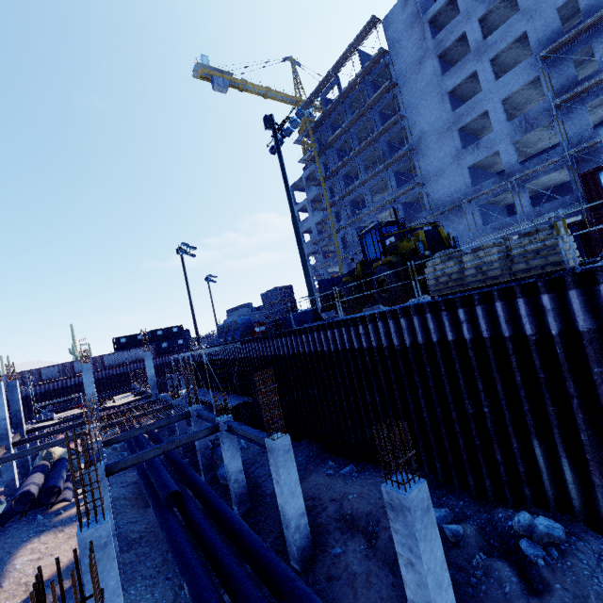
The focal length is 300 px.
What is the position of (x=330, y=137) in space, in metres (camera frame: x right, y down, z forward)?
(4.22, -24.15, 44.28)

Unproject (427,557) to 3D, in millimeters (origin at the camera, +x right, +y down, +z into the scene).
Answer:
(2260, 4597, 5418)

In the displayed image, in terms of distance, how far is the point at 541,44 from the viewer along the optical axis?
24.3 m

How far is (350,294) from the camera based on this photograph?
16469 millimetres

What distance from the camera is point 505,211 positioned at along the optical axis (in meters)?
34.4

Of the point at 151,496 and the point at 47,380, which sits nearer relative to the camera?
the point at 151,496

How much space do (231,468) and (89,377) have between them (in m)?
16.5

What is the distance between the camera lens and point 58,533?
586 inches

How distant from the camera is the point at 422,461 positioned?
10555 mm

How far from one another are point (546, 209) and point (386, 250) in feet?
67.9

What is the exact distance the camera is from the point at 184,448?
846 inches

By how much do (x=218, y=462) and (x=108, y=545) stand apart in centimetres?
1093

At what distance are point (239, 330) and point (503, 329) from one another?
764 inches

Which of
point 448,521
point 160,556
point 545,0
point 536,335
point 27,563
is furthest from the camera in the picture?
point 545,0

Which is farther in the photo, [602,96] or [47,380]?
[47,380]

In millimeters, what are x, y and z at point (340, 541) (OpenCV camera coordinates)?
(1227, 7524, 9461)

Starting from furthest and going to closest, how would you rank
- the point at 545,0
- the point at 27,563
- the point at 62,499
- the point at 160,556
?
the point at 545,0, the point at 62,499, the point at 27,563, the point at 160,556

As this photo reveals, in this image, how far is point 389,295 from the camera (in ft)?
42.9

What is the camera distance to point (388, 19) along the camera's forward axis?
113 feet

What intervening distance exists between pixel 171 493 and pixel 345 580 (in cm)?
901

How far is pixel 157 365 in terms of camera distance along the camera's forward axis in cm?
5262

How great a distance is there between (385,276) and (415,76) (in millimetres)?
31915

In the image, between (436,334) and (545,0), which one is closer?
(436,334)
